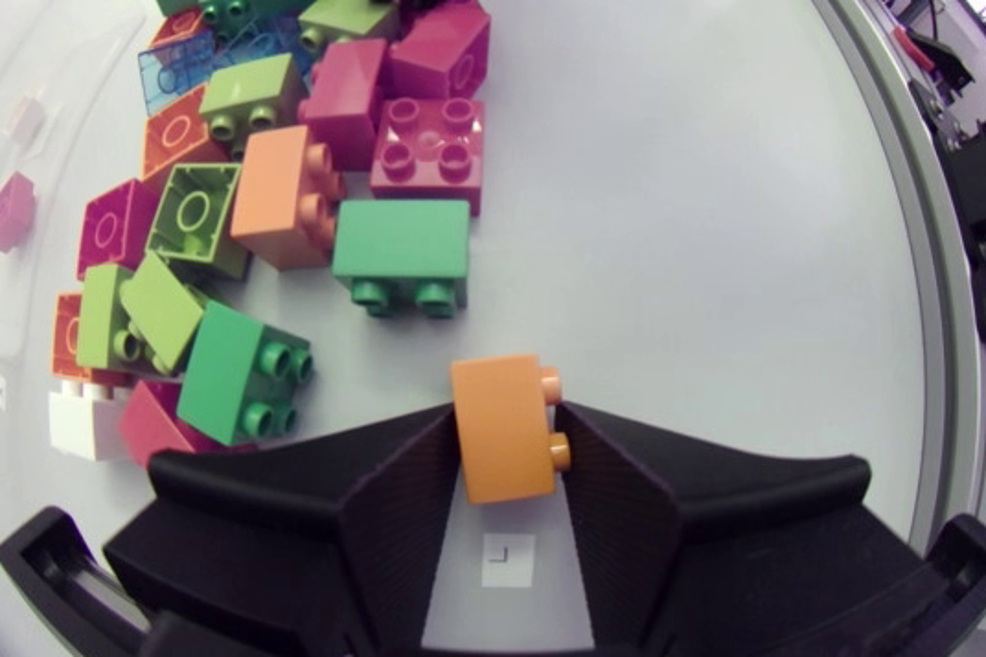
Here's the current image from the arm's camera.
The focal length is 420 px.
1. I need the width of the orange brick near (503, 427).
20 mm
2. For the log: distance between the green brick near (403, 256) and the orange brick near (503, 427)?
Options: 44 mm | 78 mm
44 mm
